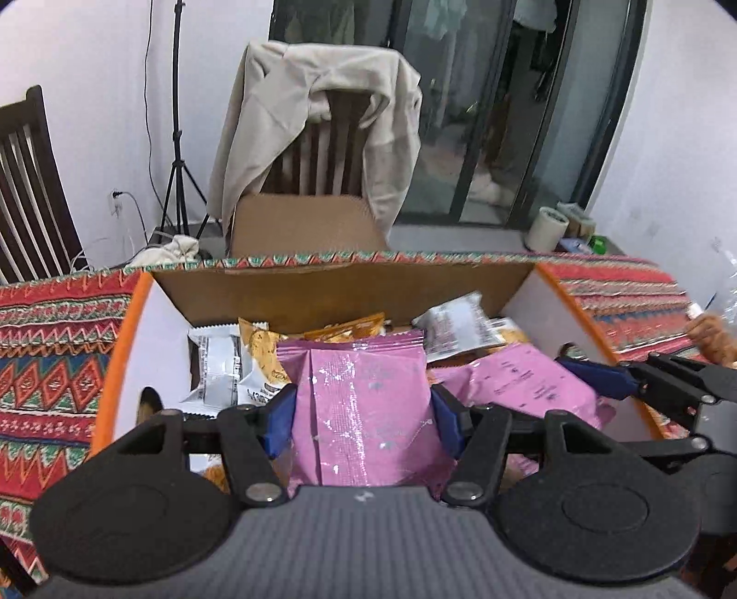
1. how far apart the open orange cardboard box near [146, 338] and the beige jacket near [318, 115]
about 82.2cm
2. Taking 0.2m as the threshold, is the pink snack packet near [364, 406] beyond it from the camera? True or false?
false
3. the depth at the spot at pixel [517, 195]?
about 209.4cm
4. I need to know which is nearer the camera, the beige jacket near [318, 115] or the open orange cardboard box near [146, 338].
the open orange cardboard box
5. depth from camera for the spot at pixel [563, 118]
about 169.7cm
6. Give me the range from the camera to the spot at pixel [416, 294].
about 27.2cm
